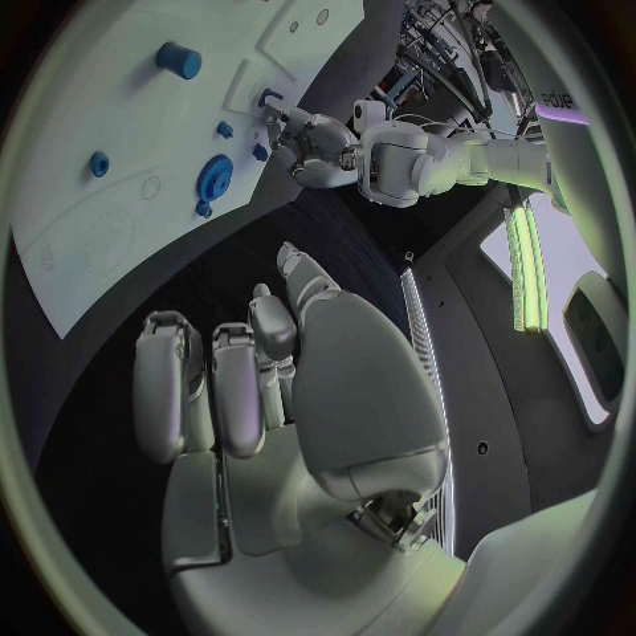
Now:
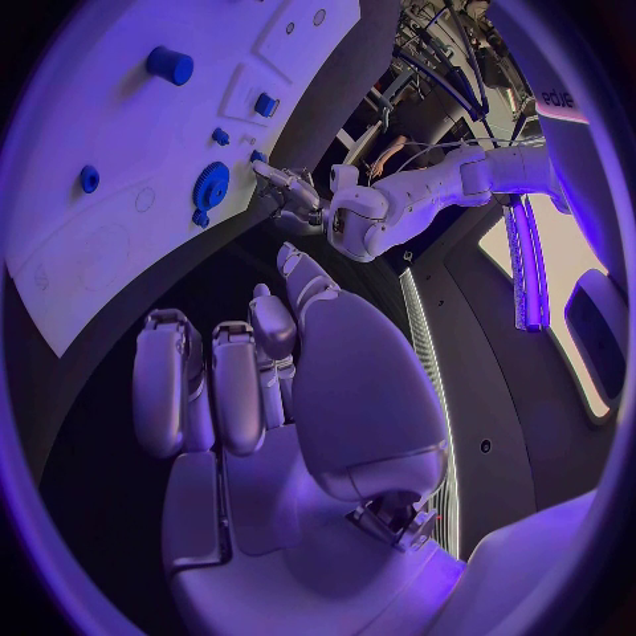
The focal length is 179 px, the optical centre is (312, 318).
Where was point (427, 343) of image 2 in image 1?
[426, 346]
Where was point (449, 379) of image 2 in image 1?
[448, 380]
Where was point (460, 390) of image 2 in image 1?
[458, 391]
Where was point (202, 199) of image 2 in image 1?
[205, 190]
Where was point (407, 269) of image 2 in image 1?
[408, 270]
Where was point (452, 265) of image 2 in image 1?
[453, 267]
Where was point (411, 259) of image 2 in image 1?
[412, 259]
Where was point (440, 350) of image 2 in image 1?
[439, 351]
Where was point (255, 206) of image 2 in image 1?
[257, 199]
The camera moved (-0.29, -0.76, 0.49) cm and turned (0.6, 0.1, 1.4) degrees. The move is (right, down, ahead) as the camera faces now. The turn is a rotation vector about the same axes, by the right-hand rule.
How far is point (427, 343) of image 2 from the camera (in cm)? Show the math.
Match in image 1: (426, 346)
Lens distortion: too large to triangulate
Depth ≈ 174.7 cm
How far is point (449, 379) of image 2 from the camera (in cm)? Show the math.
Match in image 1: (448, 380)
Lens distortion: too large to triangulate
Depth ≈ 134.9 cm
